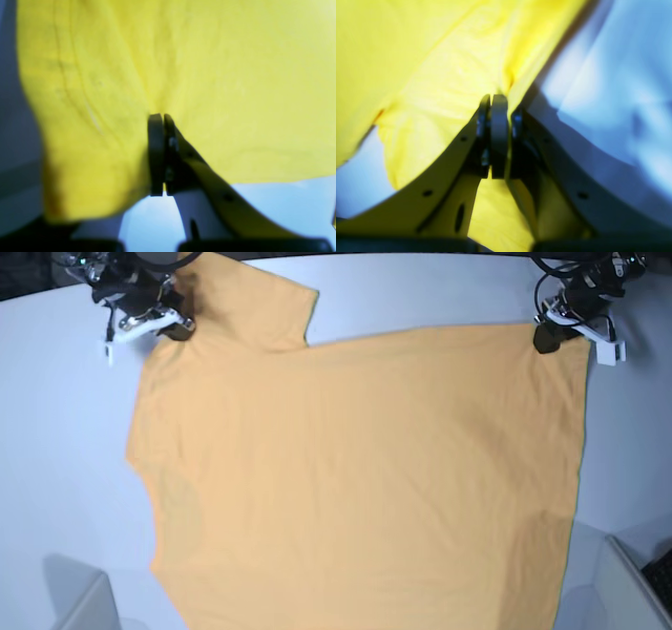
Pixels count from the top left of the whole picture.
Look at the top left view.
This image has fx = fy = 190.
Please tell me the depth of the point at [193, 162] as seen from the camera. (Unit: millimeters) From the lens, the point at [193, 162] is about 81 millimeters away.
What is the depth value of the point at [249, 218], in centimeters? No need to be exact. The point at [249, 218] appears at a camera distance of 6 centimeters.
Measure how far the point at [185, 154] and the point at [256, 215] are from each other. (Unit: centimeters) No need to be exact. The distance from the point at [185, 154] to the point at [256, 215] is 4 centimeters.
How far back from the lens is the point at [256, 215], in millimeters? The point at [256, 215] appears at a camera distance of 58 millimeters.
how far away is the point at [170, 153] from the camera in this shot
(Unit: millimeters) The camera is separated from the point at [170, 153] by 96 millimeters.
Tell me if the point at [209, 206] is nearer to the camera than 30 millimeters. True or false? false
